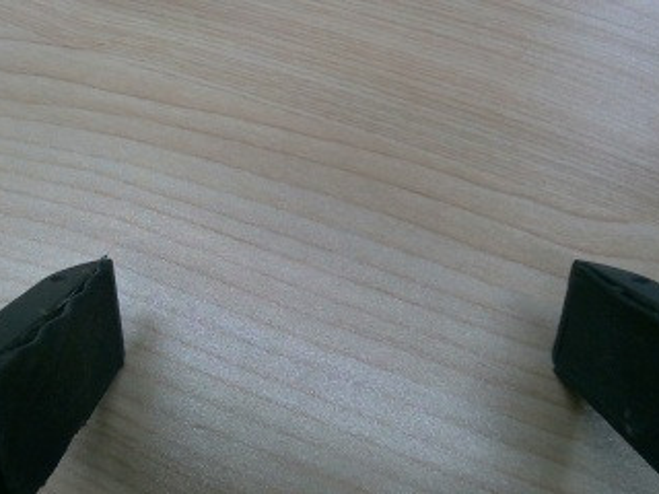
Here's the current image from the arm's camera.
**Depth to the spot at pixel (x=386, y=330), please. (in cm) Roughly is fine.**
10 centimeters

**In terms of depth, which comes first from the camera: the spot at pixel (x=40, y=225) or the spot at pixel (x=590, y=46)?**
The spot at pixel (x=40, y=225)

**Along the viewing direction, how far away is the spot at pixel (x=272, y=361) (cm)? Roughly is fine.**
9 centimeters

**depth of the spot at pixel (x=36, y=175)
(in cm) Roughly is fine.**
11 centimeters

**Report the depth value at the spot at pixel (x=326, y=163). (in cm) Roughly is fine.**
12 centimeters

